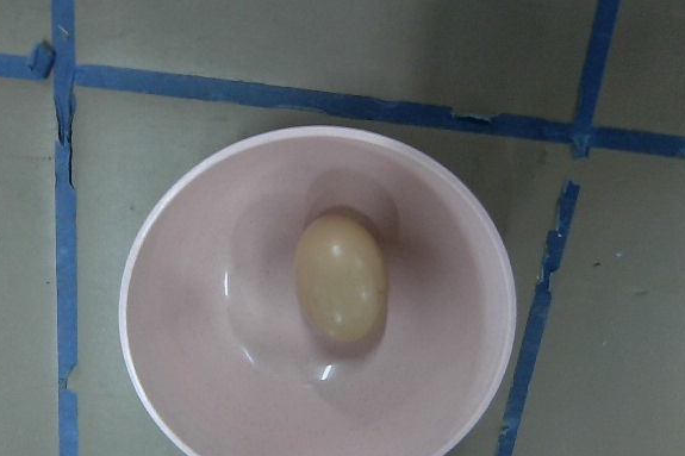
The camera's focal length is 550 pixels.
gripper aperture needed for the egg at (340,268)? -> 3.8 centimeters
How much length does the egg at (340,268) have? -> 5.5 centimeters
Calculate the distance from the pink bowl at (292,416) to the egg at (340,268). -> 7.4 centimeters
